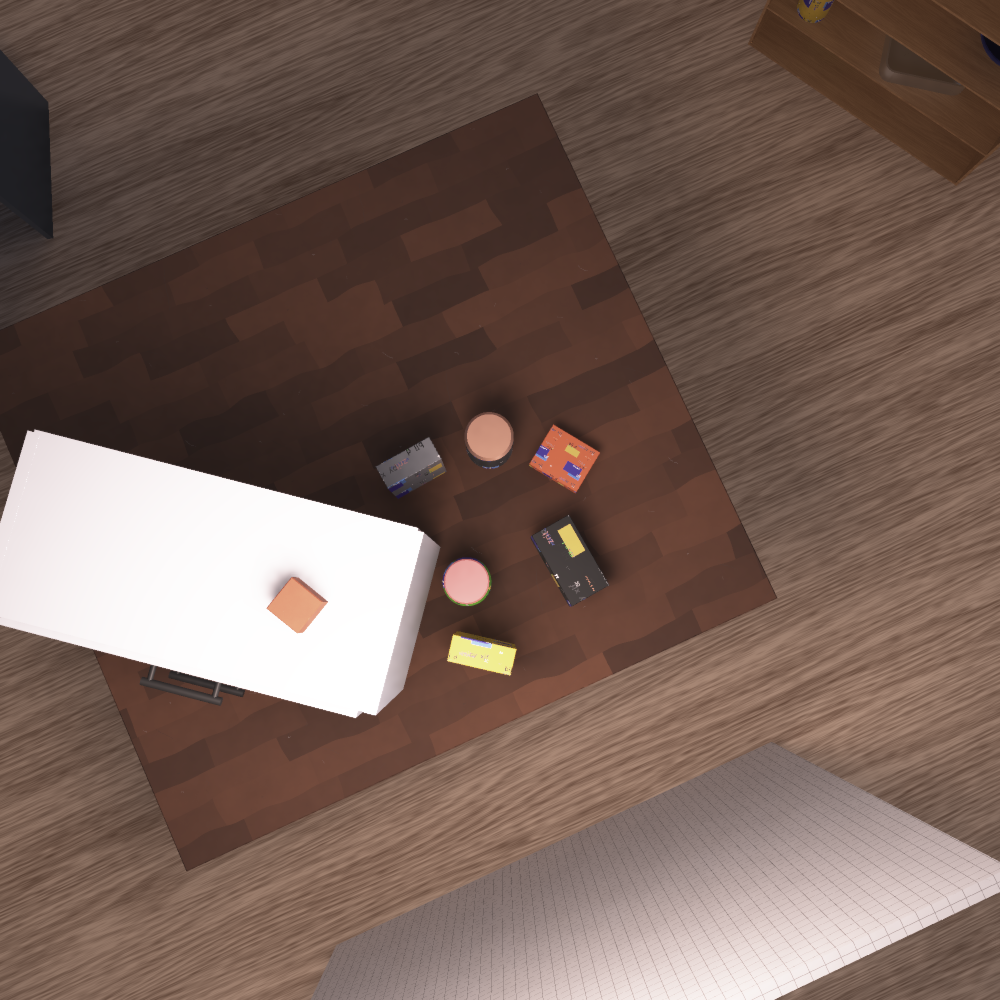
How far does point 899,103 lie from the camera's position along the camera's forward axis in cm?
259.1

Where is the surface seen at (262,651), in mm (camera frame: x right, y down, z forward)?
(-290, 185, 1392)

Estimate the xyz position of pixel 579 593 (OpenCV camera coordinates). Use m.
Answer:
(0.120, 0.141, 1.721)

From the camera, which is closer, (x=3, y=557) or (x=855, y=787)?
(x=3, y=557)

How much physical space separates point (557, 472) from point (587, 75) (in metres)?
1.241

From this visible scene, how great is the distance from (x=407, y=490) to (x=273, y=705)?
395 mm

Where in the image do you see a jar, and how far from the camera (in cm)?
(467,581), 167.8 cm

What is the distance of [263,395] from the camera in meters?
1.820

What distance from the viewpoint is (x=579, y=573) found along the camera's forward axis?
5.653 ft

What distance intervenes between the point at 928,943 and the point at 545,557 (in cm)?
140.1

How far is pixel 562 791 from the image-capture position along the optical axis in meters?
2.465

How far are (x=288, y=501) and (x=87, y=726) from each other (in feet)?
4.381

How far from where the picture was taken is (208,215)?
8.444ft

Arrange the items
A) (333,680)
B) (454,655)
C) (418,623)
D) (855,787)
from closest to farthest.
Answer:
(333,680) < (454,655) < (418,623) < (855,787)

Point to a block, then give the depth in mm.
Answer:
(297, 605), 1349 mm

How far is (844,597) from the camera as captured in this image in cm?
250.1

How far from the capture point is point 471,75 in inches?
102.45

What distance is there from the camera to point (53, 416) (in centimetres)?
181.7

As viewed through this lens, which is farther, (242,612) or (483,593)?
(483,593)
